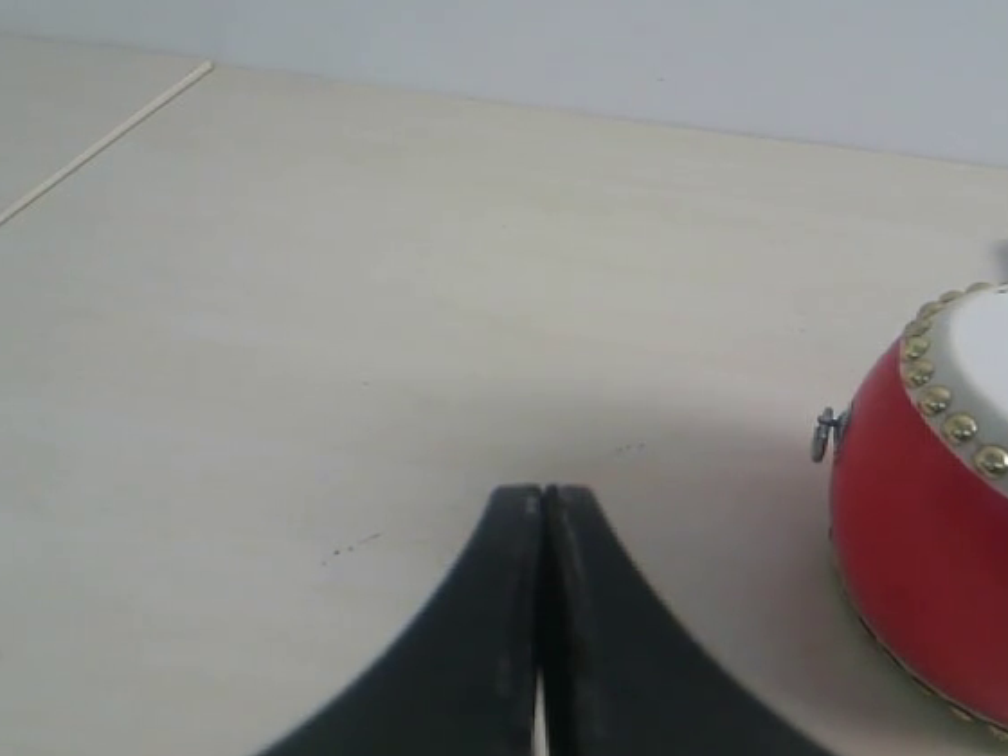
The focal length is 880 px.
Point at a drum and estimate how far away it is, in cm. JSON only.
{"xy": [987, 542], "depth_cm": 24.7}
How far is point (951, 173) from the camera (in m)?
0.621
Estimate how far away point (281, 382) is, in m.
0.398
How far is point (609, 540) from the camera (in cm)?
10.0
